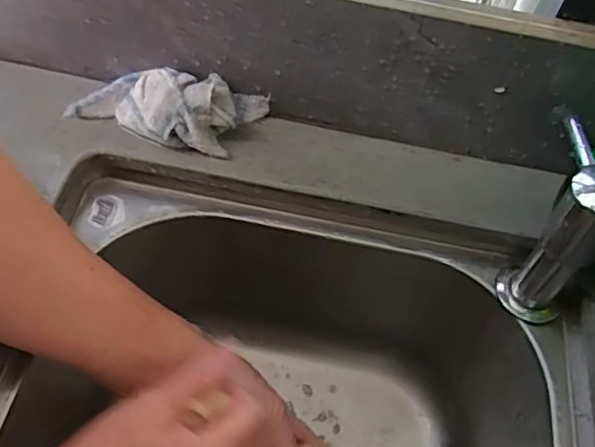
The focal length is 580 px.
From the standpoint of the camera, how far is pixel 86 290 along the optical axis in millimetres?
320

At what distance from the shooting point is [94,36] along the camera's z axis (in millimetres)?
415

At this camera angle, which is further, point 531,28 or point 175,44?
point 175,44

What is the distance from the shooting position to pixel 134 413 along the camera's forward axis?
29.3cm

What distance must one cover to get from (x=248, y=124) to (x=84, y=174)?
12.8 cm

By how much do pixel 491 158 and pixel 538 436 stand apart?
0.776ft

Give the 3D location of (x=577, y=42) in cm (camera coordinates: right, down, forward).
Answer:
(17.3, -11.1, 35.7)

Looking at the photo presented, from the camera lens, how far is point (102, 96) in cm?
44.3

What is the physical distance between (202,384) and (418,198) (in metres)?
0.20

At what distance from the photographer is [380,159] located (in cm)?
43.7

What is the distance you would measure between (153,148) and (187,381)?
0.603ft

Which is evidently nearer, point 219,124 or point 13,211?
point 13,211

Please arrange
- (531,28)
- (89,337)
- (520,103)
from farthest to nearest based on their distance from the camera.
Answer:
(520,103) > (531,28) > (89,337)

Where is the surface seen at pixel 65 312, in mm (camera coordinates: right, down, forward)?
(-125, 48, 312)

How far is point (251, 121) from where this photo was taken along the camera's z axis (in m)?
0.45

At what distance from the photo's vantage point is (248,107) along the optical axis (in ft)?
1.45

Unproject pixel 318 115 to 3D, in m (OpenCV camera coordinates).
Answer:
(0.016, -0.083, 0.443)

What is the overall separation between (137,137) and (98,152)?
1.16 inches

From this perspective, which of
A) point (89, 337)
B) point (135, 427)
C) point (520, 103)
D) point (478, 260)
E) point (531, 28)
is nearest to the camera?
point (135, 427)

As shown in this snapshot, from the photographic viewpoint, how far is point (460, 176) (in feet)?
1.43

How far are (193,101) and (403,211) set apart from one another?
0.549ft

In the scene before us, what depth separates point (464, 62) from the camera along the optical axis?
1.232ft
